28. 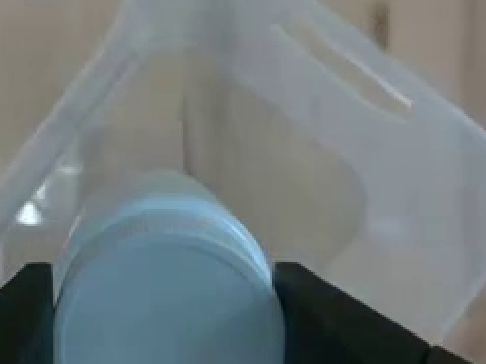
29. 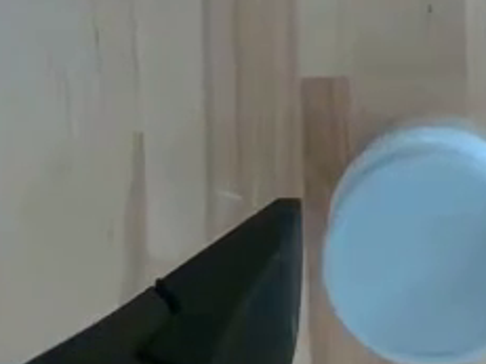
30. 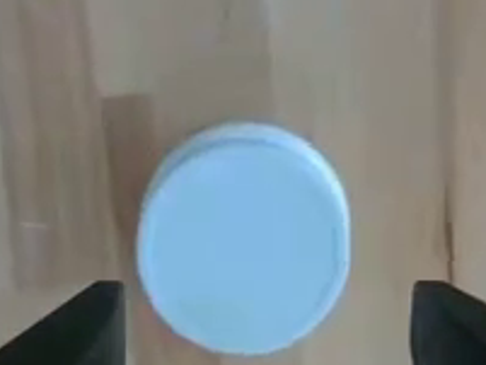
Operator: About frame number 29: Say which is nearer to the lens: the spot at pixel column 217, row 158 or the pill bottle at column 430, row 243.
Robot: the pill bottle at column 430, row 243
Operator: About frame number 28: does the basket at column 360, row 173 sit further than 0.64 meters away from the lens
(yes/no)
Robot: no
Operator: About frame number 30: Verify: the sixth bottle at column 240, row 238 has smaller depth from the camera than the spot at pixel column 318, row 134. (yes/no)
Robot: yes
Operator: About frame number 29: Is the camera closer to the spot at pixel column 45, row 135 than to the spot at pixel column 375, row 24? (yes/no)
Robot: no
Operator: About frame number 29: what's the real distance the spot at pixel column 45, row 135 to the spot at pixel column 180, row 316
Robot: I get 0.140 meters.
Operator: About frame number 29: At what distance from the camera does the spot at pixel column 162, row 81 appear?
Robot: 0.189 meters.
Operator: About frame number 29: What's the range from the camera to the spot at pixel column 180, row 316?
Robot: It's roughly 0.071 meters from the lens.
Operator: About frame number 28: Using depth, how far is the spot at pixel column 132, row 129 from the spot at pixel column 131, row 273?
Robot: Roughly 0.185 meters in a straight line.
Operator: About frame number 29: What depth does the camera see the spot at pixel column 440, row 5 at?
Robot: It's about 0.166 meters away.
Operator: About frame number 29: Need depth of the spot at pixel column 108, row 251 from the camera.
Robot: Approximately 0.200 meters.
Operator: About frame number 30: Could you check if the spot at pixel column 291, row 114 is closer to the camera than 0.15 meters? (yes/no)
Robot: no
